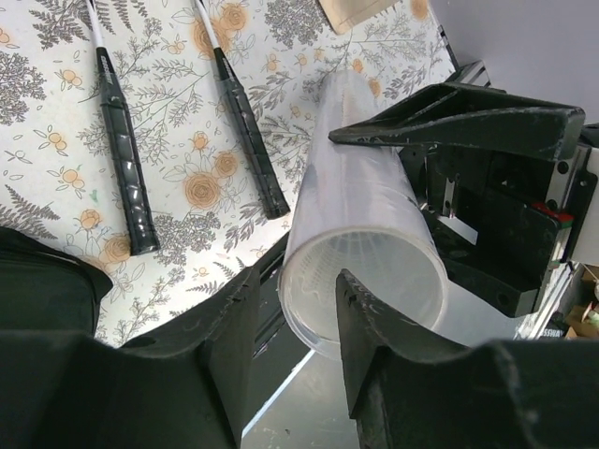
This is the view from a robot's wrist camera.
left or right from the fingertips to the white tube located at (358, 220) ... Right
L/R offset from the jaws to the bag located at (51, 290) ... Left: 22.5 cm
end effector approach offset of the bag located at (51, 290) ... 8.5 cm
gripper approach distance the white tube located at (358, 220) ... 1.3 cm
